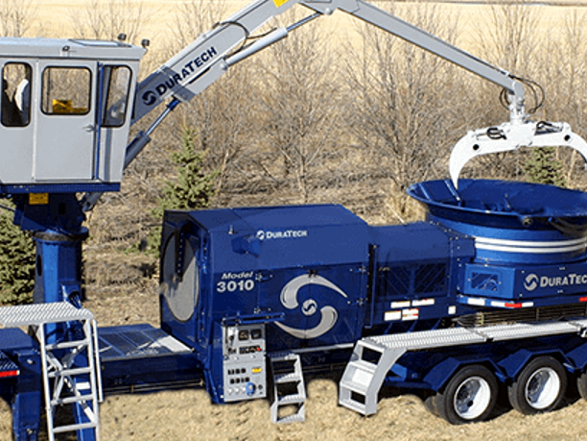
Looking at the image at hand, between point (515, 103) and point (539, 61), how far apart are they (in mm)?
14301

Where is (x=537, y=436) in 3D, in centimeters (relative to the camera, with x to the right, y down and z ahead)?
(292, 258, 1206)

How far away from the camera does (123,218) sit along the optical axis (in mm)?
23200

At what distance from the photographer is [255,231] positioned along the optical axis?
1139 cm

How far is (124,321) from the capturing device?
15.5 metres

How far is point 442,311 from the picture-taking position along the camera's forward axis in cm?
1276

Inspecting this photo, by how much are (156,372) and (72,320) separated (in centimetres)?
153

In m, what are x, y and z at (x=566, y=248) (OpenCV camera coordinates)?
(3.50, 0.36, 12.88)

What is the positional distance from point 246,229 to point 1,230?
20.2 feet

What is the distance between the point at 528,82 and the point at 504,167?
12561 millimetres

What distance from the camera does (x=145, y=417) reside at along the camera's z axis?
12105 mm

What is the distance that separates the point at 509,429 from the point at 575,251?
2.52 metres

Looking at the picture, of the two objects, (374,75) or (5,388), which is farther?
(374,75)

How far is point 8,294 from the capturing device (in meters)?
16.1

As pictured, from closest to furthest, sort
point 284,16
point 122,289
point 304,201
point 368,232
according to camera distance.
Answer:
point 368,232
point 122,289
point 304,201
point 284,16

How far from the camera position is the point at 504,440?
11.9 m

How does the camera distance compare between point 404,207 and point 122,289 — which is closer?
point 122,289

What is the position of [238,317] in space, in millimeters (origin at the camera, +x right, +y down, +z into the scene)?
(-628, 1101, 11348)

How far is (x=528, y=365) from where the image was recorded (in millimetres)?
12648

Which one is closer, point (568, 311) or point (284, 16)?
point (568, 311)

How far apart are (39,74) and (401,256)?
4869 millimetres

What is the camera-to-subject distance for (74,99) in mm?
10607

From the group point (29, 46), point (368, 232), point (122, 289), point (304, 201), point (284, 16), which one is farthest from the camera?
point (284, 16)
